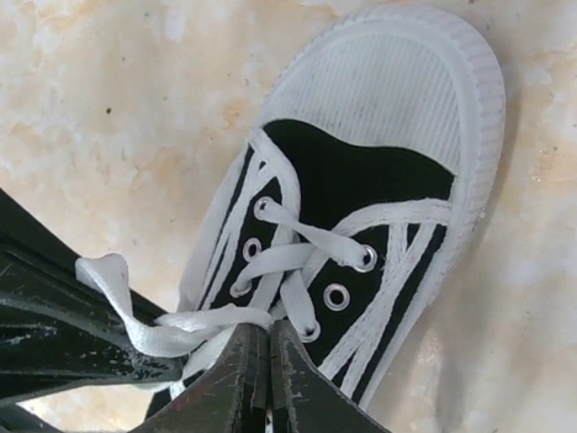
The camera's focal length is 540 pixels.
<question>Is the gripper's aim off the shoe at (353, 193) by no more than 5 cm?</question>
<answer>yes</answer>
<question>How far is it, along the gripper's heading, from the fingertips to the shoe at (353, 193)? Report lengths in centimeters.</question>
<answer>approx. 4.9 cm</answer>
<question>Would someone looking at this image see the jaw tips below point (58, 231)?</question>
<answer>yes</answer>
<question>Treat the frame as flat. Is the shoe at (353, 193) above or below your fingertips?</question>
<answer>above</answer>
